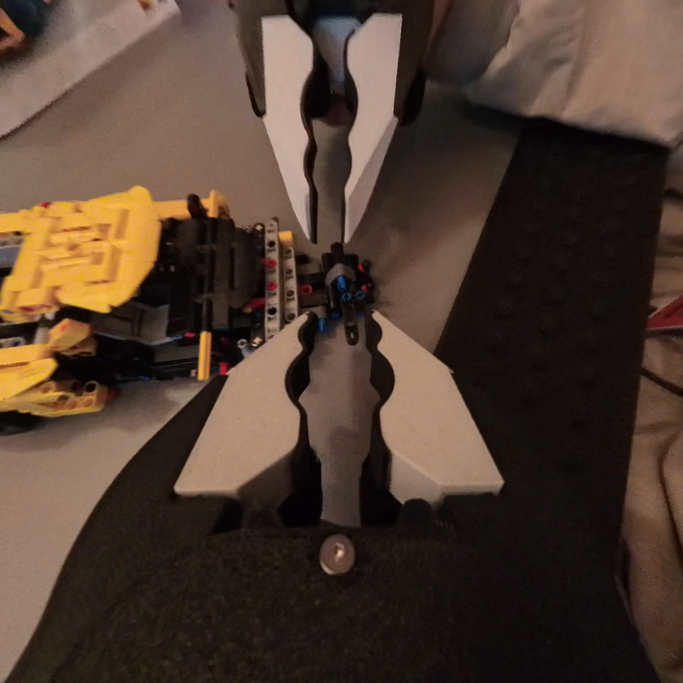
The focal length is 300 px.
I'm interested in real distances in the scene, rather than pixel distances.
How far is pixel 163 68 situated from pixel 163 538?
17.28 inches

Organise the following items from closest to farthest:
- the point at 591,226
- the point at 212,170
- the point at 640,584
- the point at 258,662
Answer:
the point at 258,662 < the point at 640,584 < the point at 591,226 < the point at 212,170

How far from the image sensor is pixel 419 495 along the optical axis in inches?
2.63

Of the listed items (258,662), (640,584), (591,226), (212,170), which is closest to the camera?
(258,662)

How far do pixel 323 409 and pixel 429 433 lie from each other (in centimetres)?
10.6

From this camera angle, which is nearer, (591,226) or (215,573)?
(215,573)

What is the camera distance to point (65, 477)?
168mm

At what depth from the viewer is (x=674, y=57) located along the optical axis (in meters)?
0.185

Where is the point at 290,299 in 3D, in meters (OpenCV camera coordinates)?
(-0.030, -0.025, 0.180)

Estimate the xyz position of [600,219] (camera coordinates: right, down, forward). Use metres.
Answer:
(0.165, -0.078, 0.193)

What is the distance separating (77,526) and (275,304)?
0.153 m

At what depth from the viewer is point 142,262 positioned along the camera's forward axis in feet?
0.443

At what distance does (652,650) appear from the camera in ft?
0.456

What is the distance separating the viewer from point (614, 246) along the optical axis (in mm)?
184

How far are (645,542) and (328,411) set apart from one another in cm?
17.2

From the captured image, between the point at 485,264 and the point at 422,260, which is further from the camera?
the point at 422,260

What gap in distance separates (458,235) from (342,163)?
0.115m

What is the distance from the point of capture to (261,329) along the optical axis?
16.8cm

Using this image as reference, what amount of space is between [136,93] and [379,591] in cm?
43.4

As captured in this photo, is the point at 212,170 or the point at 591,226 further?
the point at 212,170

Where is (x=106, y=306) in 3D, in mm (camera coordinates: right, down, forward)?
(-97, -15, 127)

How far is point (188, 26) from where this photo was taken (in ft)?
1.142

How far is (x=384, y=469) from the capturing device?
0.239 ft
